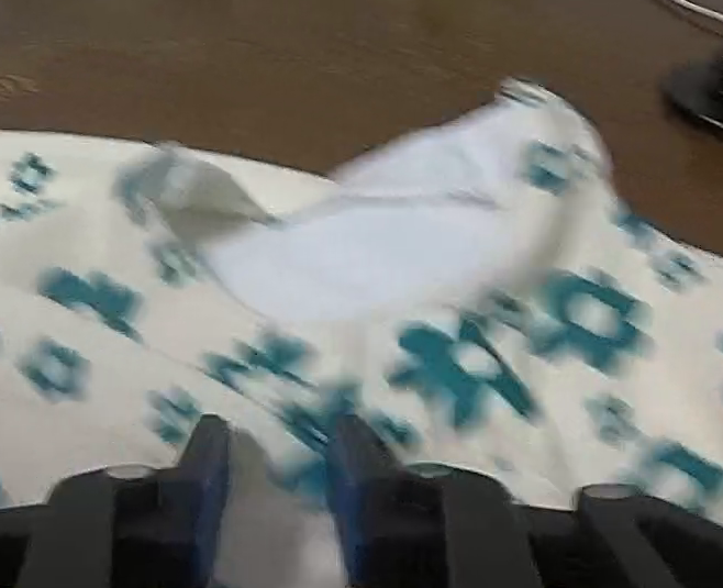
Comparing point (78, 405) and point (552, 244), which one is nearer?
point (78, 405)

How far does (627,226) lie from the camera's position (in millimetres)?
223

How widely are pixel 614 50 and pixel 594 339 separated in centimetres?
20.3

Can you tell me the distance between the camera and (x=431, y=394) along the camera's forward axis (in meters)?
0.180

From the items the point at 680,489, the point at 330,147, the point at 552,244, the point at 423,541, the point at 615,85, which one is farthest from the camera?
the point at 615,85

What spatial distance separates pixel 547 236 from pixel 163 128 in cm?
16.4

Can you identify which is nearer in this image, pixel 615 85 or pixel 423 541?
pixel 423 541

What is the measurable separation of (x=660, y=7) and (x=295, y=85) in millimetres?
205

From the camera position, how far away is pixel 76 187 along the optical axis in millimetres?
230

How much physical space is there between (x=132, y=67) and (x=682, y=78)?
235mm

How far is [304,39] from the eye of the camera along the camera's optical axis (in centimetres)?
35.8

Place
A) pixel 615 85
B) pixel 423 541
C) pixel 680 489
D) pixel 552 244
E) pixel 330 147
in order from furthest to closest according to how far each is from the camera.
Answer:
pixel 615 85, pixel 330 147, pixel 552 244, pixel 680 489, pixel 423 541

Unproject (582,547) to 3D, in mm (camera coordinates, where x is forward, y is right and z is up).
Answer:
(87, 25, -28)

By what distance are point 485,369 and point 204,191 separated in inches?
3.60

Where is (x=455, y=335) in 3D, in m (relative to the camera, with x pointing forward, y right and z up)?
(0.190, 0.022, -0.010)

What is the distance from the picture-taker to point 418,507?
100 mm

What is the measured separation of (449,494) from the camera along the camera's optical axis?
0.097 m

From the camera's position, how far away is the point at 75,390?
0.563 ft

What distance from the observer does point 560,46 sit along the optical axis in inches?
13.90

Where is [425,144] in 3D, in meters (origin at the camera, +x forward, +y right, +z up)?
(0.254, 0.020, 0.046)

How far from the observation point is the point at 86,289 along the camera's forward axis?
0.664 ft

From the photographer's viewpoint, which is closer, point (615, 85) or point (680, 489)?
point (680, 489)

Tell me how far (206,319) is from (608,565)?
0.439 feet
